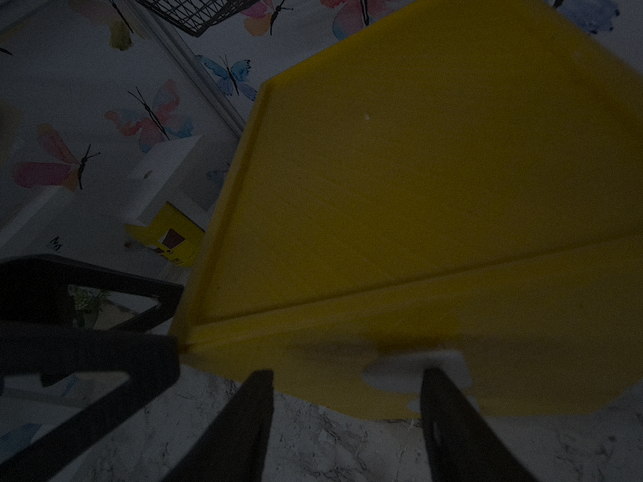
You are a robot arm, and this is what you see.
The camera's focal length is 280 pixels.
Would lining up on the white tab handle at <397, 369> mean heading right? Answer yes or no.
yes
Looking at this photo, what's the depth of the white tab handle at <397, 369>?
~0.10 meters
